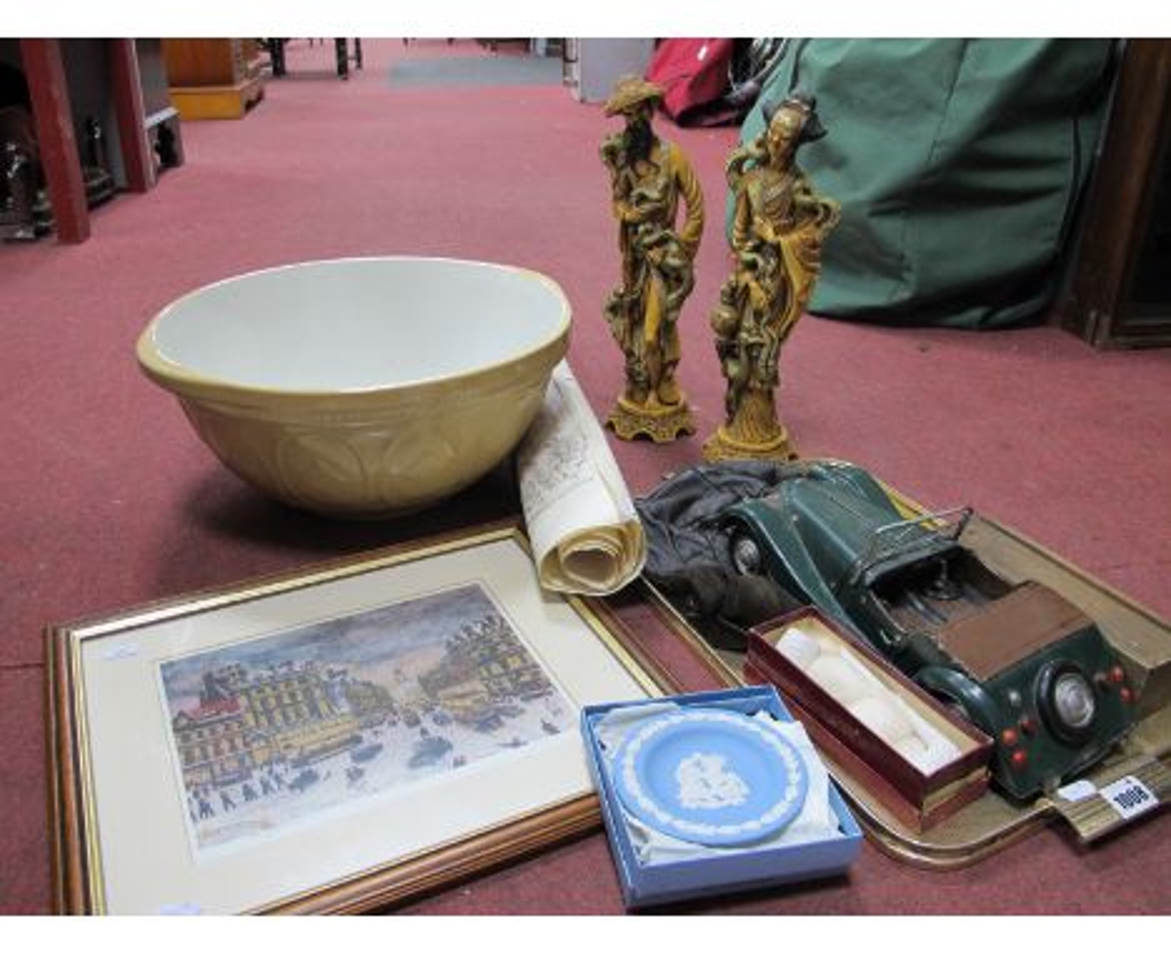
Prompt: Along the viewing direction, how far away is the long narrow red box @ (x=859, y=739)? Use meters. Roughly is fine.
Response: 0.98 m

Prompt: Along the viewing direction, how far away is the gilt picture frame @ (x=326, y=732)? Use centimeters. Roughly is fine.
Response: 101 cm

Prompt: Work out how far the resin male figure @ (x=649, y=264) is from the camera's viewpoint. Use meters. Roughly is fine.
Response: 1.35 m

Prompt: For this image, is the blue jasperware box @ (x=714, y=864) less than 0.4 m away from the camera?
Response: no

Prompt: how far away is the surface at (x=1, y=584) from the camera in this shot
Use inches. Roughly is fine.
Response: 47 in

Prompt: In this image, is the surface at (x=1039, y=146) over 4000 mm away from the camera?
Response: no

